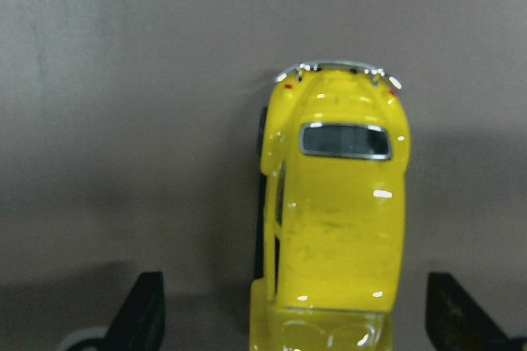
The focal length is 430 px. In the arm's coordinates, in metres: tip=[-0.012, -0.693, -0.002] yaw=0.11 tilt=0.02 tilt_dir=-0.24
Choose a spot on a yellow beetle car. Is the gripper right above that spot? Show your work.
Yellow beetle car: at (334, 136)
Where the gripper would land: (291, 283)
Error right in the image ≈ 0.010 m
Error up in the image ≈ 0.058 m
Image right, in the arm's axes = (cos(yaw), sin(yaw)) = (cos(0.11), sin(0.11)) = (0.994, 0.110)
Image up, in the arm's axes = (-sin(yaw), cos(yaw)) = (-0.110, 0.994)
Move = error right × image right + error up × image up = 0.010 × (0.994, 0.110) + 0.058 × (-0.110, 0.994) = (0.004, 0.059) m
Goal = tip + move = (-0.012, -0.693) + (0.004, 0.059) = (-0.008, -0.634) m
Distance to move = √(0.004² + 0.059²) = 0.059 m
Lined up (within 0.02 m)? 0.059 ≥ 0.02, so no
